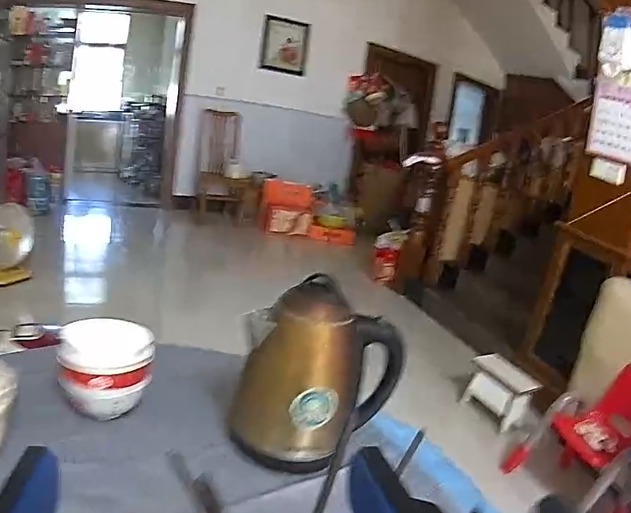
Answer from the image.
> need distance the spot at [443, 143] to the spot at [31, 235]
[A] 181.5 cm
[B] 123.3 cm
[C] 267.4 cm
C
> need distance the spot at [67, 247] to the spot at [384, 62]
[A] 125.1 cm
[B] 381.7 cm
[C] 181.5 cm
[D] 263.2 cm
B
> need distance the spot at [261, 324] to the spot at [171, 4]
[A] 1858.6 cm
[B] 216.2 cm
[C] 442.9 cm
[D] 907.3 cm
C
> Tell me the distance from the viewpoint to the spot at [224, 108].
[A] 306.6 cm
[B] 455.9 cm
B
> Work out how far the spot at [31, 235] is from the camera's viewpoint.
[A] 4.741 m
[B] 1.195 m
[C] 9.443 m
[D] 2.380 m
D
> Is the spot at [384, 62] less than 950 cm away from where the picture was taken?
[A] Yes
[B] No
A
